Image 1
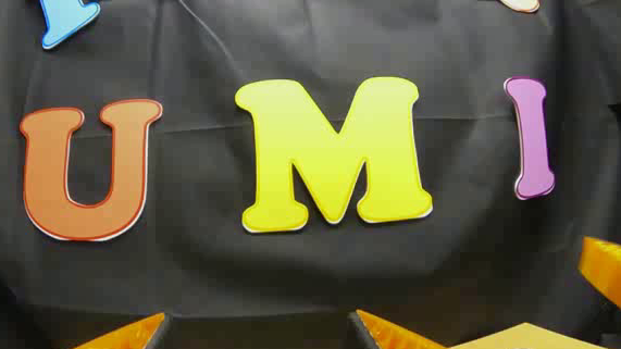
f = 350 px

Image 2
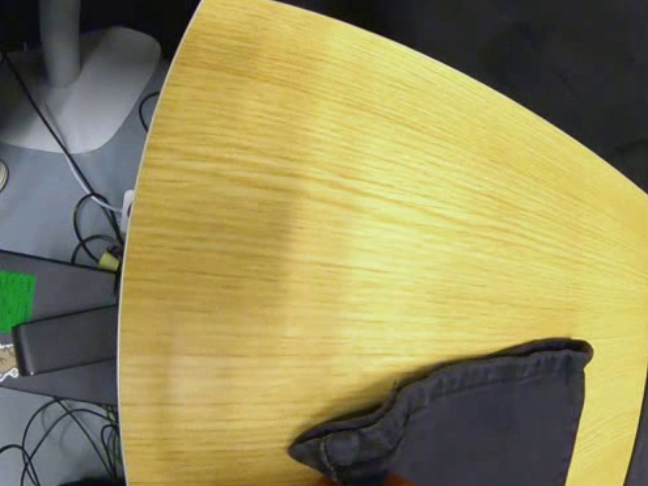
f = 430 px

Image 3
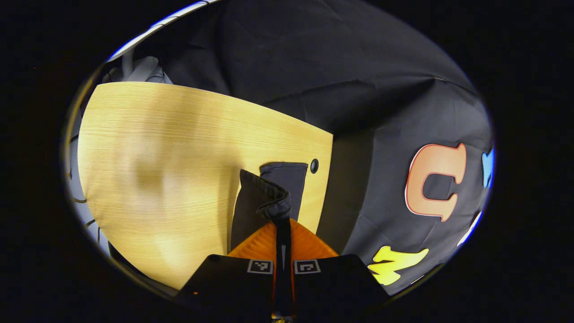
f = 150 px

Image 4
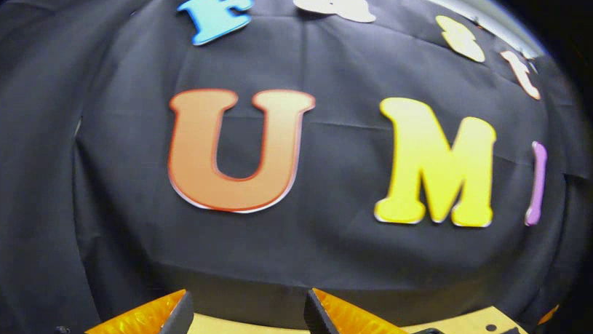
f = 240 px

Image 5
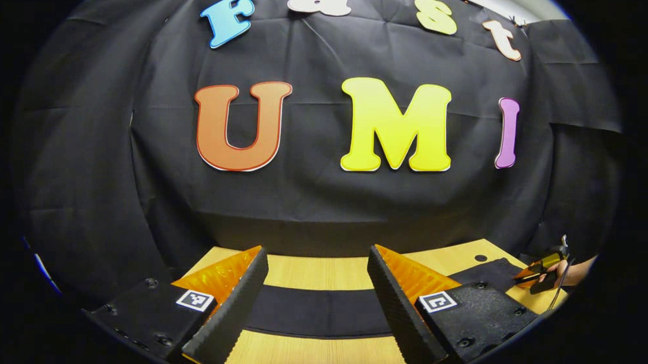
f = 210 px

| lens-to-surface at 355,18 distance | 472 mm |
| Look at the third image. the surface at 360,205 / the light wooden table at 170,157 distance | 642 mm |
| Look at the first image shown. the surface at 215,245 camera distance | 587 mm |
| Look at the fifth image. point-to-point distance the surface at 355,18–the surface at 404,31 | 170 mm |
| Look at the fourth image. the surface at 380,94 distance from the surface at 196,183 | 477 mm |
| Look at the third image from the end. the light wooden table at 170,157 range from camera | 170 mm |
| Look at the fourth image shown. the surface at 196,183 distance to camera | 472 mm |
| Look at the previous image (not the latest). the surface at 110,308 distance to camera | 440 mm |
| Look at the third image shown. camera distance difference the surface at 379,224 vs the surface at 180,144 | 279 mm |
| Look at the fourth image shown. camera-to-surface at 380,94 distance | 497 mm |
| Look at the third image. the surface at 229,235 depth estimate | 281 mm |
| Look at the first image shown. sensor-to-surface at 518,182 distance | 713 mm |
